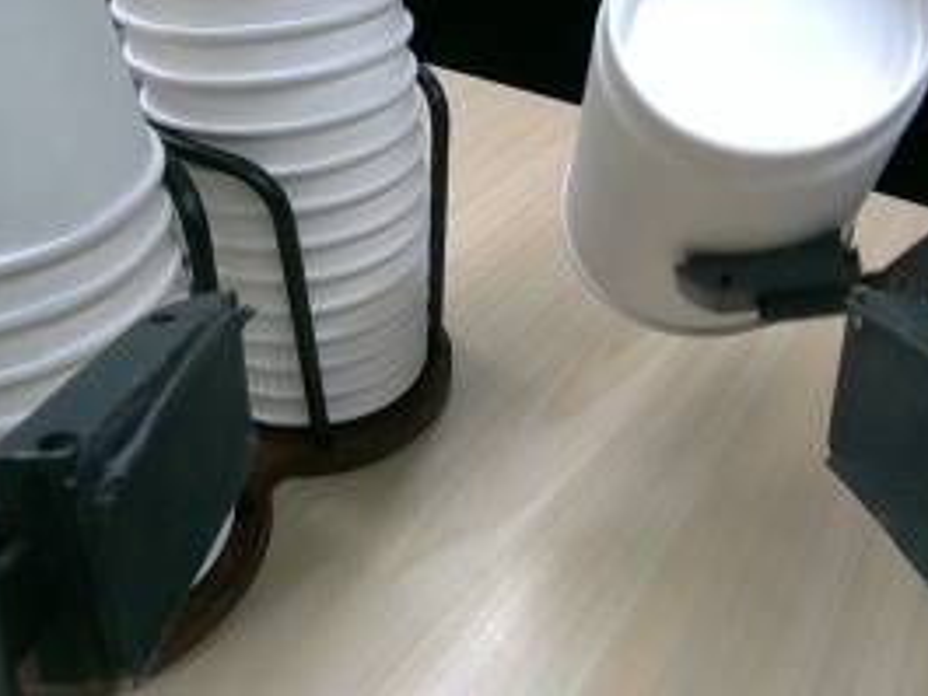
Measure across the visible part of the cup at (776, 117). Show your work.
Physical size ~ 6.3 cm
Endpoints: (597, 28), (882, 170)
Size in pixels = sqrt((882 - 597)**2 + (170 - 28)**2) = 318 px
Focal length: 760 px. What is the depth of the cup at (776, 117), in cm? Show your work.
Depth = focal length * physical size / size in pixels = 760 * 6.3 / 318 = 15.1 cm
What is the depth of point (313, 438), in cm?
27.6
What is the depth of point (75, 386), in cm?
7.4
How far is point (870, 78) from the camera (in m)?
0.139
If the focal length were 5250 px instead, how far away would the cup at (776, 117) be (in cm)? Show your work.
Depth = focal length * physical size / size in pixels = 5250 * 6.3 / 318 = 104.0 cm
